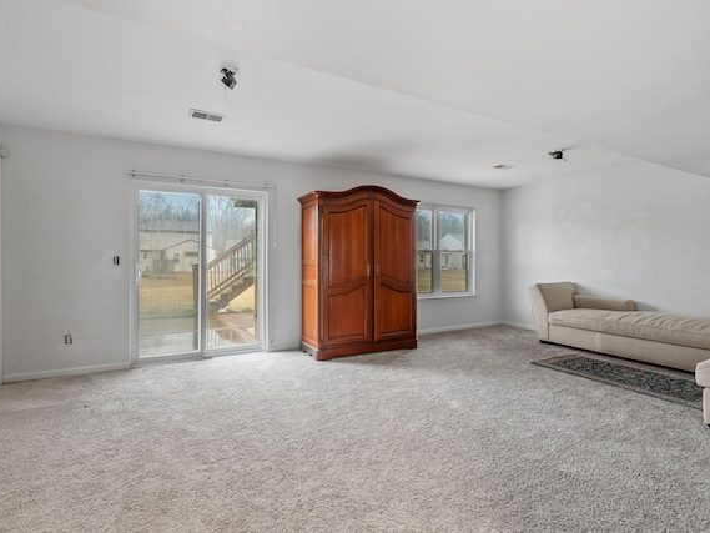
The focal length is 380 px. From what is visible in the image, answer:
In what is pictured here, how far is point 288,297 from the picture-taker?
486 cm

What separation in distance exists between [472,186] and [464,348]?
2935mm

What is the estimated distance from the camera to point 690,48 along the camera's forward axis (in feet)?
6.11

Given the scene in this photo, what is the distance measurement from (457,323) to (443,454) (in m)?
4.26

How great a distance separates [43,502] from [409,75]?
2782 mm

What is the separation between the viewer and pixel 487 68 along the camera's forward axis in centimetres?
199

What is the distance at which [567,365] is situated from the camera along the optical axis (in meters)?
4.20

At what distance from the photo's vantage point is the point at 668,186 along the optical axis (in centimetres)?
487

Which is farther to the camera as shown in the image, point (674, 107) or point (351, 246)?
point (351, 246)

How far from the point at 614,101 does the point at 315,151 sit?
2.93 meters

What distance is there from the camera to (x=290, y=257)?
4.86m

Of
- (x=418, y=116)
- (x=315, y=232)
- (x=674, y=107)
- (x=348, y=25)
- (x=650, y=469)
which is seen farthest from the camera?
(x=315, y=232)

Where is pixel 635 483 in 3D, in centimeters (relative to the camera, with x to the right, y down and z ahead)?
(142, 110, 200)

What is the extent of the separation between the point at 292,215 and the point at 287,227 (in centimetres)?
18

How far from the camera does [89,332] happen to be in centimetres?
382

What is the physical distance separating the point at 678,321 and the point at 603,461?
2.86 meters

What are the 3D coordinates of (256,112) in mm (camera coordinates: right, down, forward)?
(-856, -1327, 3280)

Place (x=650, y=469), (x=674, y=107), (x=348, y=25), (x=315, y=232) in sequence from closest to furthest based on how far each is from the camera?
(x=348, y=25), (x=650, y=469), (x=674, y=107), (x=315, y=232)

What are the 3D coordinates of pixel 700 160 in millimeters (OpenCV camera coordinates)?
(3249, -999, 3721)

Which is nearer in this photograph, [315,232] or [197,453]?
[197,453]

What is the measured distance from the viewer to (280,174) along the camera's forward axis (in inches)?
189

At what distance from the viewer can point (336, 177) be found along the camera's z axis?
521cm

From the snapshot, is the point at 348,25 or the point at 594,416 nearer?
the point at 348,25
